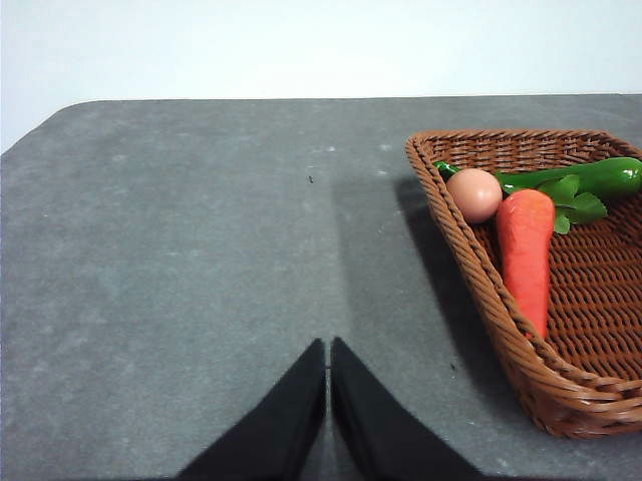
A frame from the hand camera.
the orange-red carrot at (x=526, y=256) depth estimate: 0.292 meters.
the round pink-red fruit at (x=473, y=193) distance from lens: 0.353 meters.
camera-nearest of the surface at (x=133, y=454) and the green vegetable at (x=591, y=179): The surface at (x=133, y=454).
